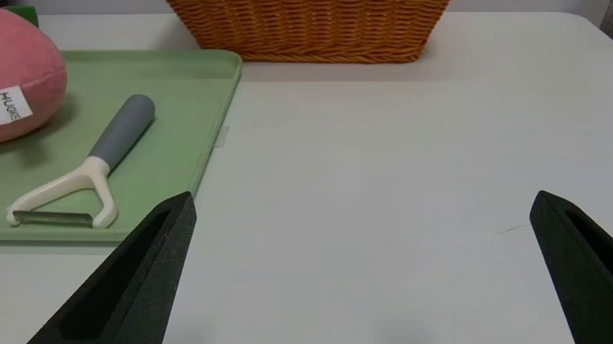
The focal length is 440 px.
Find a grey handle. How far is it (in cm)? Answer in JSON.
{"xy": [134, 115], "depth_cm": 33.4}
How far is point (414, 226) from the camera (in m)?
0.269
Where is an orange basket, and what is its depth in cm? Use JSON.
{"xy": [279, 19], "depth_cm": 40.9}
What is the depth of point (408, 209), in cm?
28.1
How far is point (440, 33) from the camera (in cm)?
50.5
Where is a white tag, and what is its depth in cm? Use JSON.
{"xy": [10, 107], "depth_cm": 29.0}
